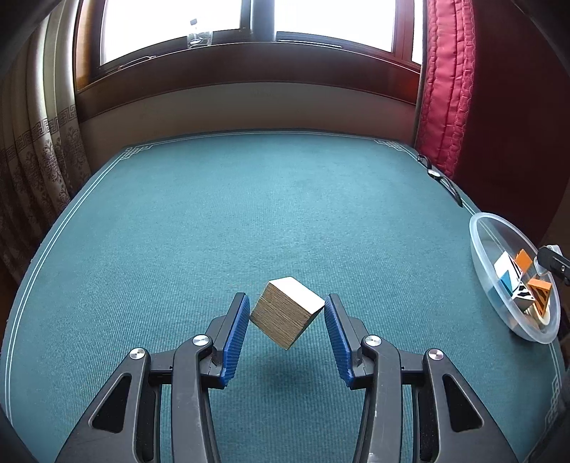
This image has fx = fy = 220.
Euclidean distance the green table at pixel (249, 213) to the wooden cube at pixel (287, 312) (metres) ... 0.154
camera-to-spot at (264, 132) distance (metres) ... 0.463
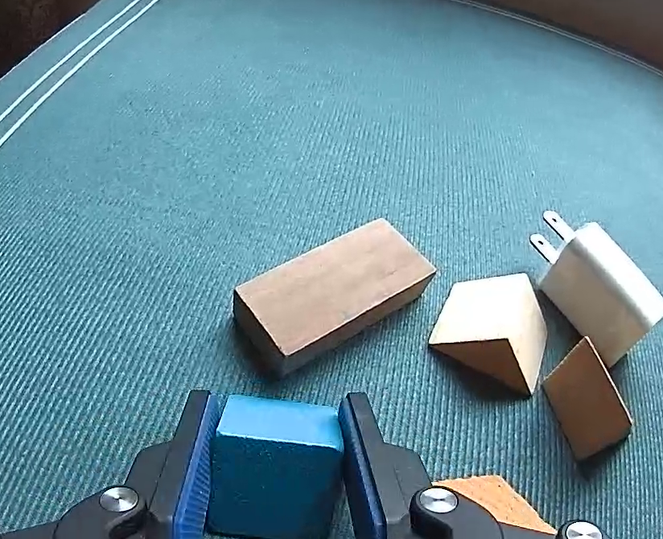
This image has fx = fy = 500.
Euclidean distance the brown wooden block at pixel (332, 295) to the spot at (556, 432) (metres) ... 0.084
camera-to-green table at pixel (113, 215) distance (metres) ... 0.170
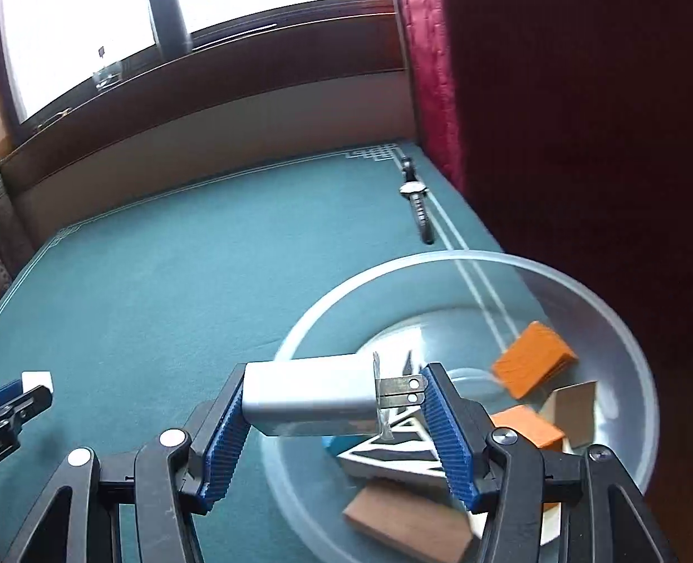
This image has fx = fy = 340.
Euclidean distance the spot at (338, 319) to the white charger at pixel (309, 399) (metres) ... 0.132
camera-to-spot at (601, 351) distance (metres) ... 0.170
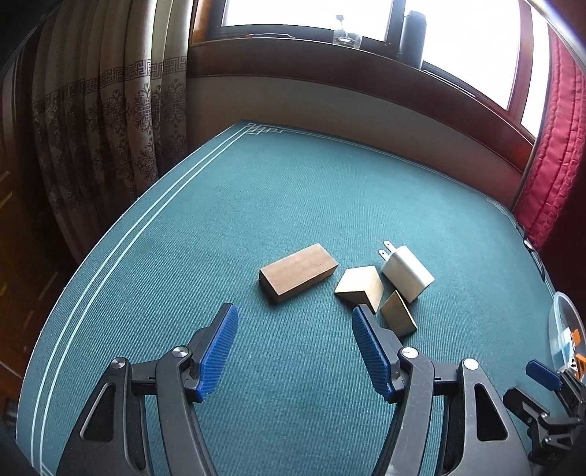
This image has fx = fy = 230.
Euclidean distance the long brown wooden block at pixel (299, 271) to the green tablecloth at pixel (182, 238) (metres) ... 0.115
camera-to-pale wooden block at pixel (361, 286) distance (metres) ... 0.166
